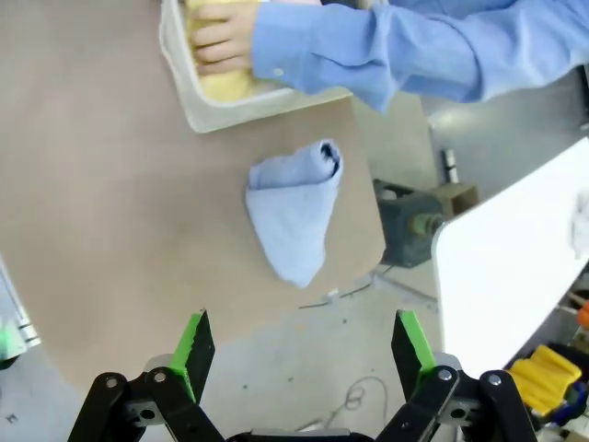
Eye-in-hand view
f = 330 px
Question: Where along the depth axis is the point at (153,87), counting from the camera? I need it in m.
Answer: 0.41 m

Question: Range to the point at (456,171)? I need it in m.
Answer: 1.95 m

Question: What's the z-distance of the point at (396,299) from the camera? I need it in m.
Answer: 1.88 m

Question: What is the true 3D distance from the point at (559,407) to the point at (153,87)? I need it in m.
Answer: 3.39 m

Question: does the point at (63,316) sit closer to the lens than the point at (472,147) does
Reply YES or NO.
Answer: YES

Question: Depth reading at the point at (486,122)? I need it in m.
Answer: 2.02 m

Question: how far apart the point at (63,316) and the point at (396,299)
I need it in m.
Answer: 1.78 m

